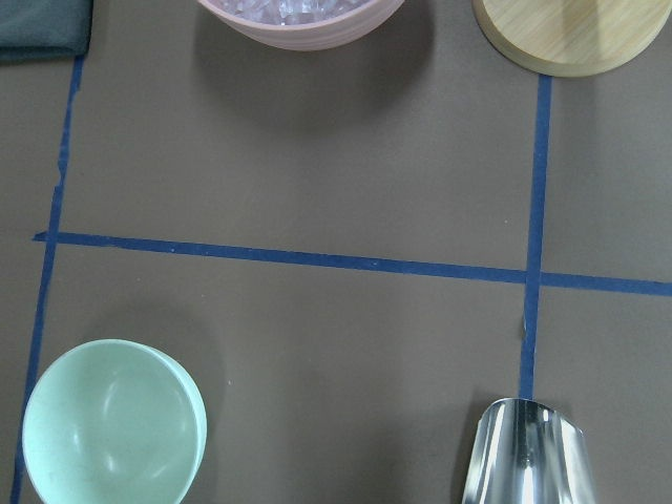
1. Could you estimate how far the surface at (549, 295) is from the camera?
around 14.3 inches
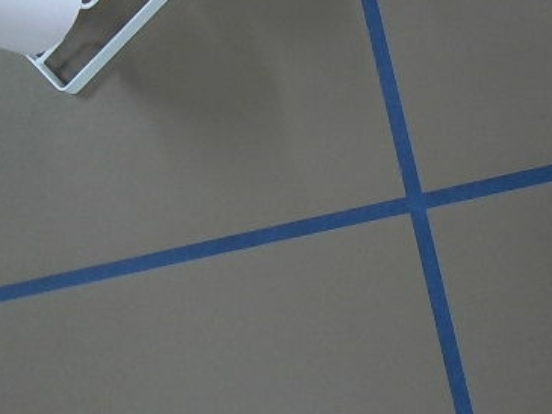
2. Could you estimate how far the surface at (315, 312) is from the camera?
around 17.2 inches
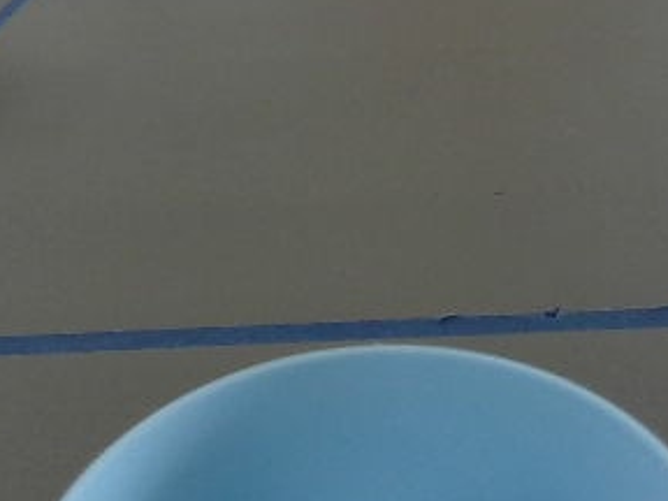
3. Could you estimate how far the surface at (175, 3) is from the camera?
around 24.2 inches
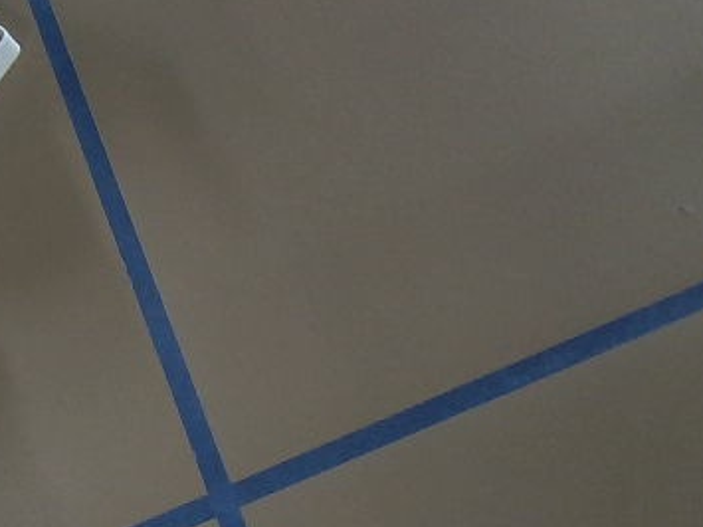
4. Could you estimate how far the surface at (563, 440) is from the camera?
around 13.6 inches
